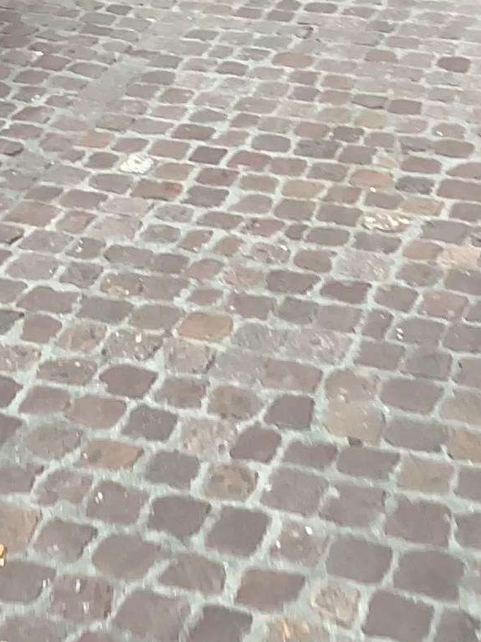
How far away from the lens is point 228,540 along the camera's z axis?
7.02ft

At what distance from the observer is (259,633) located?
1.97 m

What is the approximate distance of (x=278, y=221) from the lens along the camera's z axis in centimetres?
302

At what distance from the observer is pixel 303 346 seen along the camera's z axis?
8.52 ft

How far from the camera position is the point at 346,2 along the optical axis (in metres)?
4.22

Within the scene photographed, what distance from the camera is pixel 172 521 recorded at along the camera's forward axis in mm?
2179

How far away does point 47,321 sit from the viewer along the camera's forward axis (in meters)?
2.68

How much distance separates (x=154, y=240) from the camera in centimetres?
295

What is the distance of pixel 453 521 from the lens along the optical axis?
7.12 feet

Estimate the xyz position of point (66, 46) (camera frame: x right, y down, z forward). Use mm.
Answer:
(-520, -816, 3899)
